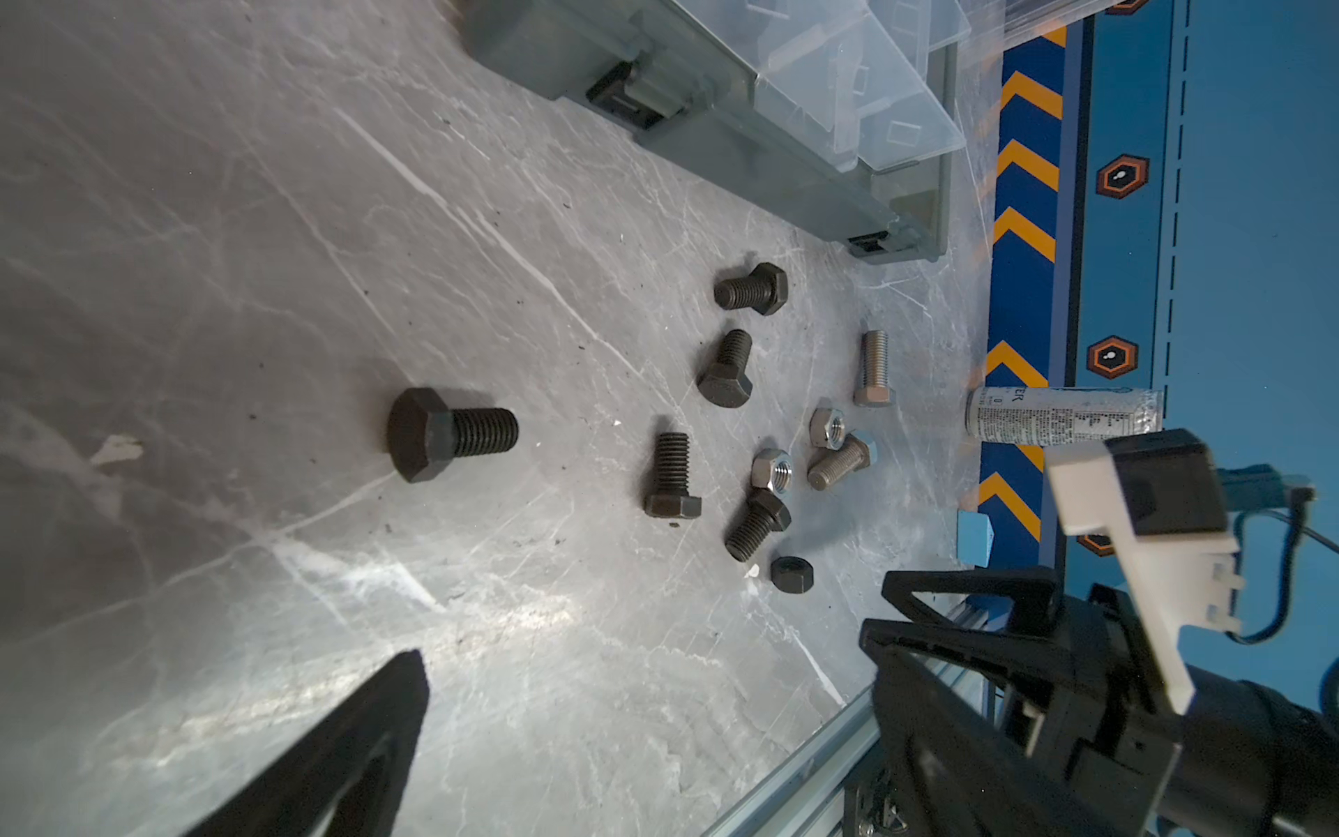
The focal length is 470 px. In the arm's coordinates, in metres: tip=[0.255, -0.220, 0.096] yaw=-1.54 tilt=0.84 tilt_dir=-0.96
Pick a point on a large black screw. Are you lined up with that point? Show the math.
Large black screw: pixel (434, 434)
Going straight down, the gripper lands at: (474, 566)
Offset right in the image ≈ -0.020 m
Offset up in the image ≈ 0.044 m
Image right, in the arm's axes = (cos(yaw), sin(yaw)) = (cos(-1.54), sin(-1.54)) = (0.031, -1.000)
Image up, in the arm's axes = (-sin(yaw), cos(yaw)) = (1.000, 0.031)
Move = offset right * image right + offset up * image up = -0.020 * (0.031, -1.000) + 0.044 * (1.000, 0.031) = (0.043, 0.021) m
Goal = tip + move = (0.255, -0.220) + (0.043, 0.021) = (0.298, -0.199) m
Distance to move = sqrt(0.043^2 + 0.021^2) = 0.048 m
Lined up (within 0.02 m)? 0.048 >= 0.02, so no
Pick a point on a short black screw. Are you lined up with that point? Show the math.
Short black screw: pixel (667, 501)
Going straight down, the gripper lands at: (474, 566)
Offset right in the image ≈ 0.072 m
Offset up in the image ≈ 0.012 m
Image right, in the arm's axes = (cos(yaw), sin(yaw)) = (cos(-1.54), sin(-1.54)) = (0.031, -1.000)
Image up, in the arm's axes = (-sin(yaw), cos(yaw)) = (1.000, 0.031)
Move = offset right * image right + offset up * image up = 0.072 * (0.031, -1.000) + 0.012 * (1.000, 0.031) = (0.014, -0.072) m
Goal = tip + move = (0.255, -0.220) + (0.014, -0.072) = (0.269, -0.292) m
Distance to move = sqrt(0.014^2 + (-0.072)^2) = 0.073 m
Lined up (within 0.02 m)? 0.073 >= 0.02, so no
